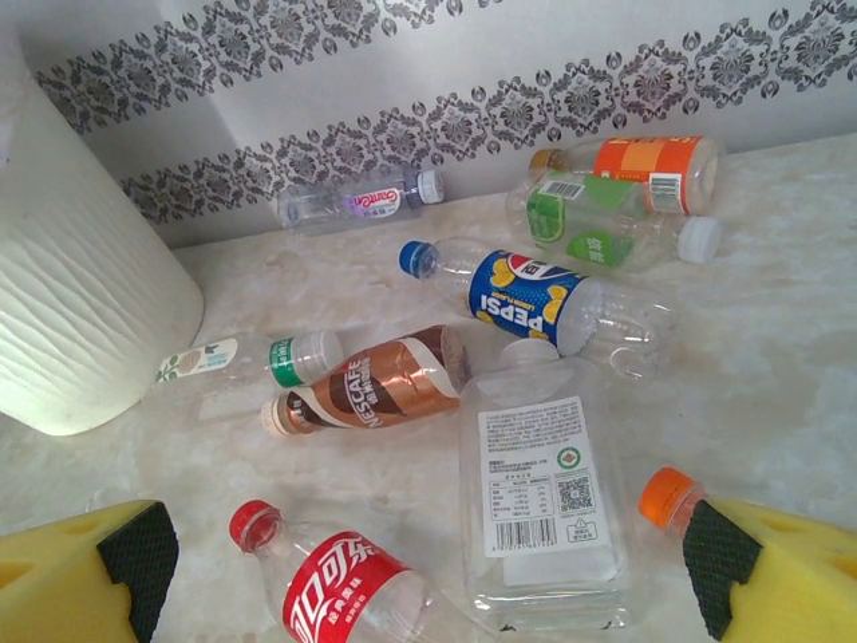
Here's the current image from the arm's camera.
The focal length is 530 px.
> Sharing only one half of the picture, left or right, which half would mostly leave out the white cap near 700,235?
left
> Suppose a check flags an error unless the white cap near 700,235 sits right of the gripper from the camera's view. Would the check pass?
yes
